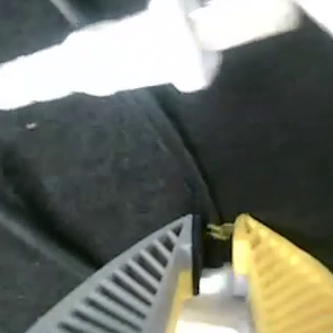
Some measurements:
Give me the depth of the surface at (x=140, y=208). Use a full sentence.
The estimated depth of the surface at (x=140, y=208) from the camera is 4.9 inches.
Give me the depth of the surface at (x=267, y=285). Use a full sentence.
The estimated depth of the surface at (x=267, y=285) from the camera is 4.1 inches.
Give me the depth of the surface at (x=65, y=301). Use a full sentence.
The estimated depth of the surface at (x=65, y=301) from the camera is 3.9 inches.
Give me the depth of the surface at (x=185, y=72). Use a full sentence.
The estimated depth of the surface at (x=185, y=72) from the camera is 3.7 inches.
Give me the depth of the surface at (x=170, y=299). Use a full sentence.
The estimated depth of the surface at (x=170, y=299) from the camera is 4.1 inches.
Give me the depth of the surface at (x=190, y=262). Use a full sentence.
The estimated depth of the surface at (x=190, y=262) from the camera is 4.5 inches.
